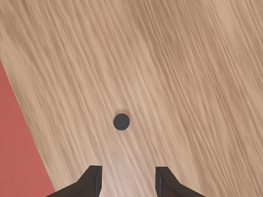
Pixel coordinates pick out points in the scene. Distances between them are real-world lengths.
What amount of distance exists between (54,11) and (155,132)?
0.858 ft

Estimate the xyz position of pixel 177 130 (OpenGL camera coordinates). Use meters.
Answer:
(0.077, -0.054, -0.291)

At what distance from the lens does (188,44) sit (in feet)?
0.947

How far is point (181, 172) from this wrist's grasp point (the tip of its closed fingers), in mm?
181

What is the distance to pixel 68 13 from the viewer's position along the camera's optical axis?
290mm

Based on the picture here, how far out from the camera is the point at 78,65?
29.1 centimetres

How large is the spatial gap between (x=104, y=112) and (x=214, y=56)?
0.202 metres

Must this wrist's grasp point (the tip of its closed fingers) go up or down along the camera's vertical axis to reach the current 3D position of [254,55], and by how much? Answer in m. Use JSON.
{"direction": "up", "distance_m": 0.135}

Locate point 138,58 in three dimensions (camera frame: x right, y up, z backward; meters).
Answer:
(0.012, 0.067, -0.290)

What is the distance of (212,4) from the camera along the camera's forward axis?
0.942 feet

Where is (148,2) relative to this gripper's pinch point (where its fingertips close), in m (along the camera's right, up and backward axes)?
(0.030, 0.221, -0.145)

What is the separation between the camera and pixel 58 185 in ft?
0.968

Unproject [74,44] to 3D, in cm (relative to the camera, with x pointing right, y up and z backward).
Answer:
(-9.3, 8.8, -29.1)

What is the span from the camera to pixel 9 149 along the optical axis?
2.977ft

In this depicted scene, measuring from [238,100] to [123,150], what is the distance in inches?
8.12

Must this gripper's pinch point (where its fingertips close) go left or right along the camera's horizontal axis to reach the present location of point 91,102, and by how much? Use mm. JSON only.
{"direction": "left", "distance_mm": 64}

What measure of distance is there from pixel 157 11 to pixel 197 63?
4.27 inches

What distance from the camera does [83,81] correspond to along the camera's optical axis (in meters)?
0.292

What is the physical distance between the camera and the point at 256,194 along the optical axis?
0.292m

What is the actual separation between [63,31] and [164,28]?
167 millimetres

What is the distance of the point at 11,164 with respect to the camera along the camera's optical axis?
2.981 feet

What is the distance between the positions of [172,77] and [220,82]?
0.257 feet
